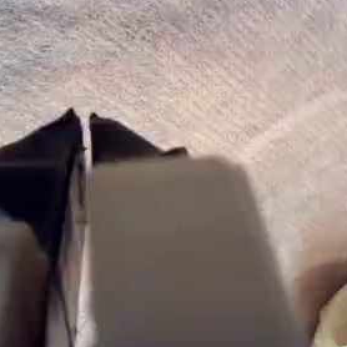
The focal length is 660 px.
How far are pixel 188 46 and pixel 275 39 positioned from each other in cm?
2.1

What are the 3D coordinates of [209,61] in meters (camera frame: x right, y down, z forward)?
(0.006, -0.019, 0.114)

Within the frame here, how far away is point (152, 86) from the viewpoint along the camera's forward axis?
0.108 meters

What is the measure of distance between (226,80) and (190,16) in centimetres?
1.5

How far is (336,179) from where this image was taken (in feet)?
0.497

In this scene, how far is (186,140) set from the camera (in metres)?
0.117

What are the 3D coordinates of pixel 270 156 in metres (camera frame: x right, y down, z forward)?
(0.020, -0.003, 0.133)

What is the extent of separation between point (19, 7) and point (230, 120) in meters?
0.047

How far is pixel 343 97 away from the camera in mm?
142

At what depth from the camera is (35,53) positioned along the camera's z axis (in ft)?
0.305

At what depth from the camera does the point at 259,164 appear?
0.433ft

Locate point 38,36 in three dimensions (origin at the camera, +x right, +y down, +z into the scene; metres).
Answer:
(-0.019, -0.019, 0.092)

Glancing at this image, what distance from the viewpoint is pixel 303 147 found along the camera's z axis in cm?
13.9

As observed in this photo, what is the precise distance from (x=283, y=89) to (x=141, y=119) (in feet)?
0.111

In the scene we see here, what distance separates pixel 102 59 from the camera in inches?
3.95

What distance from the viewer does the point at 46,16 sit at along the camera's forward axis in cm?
9.2
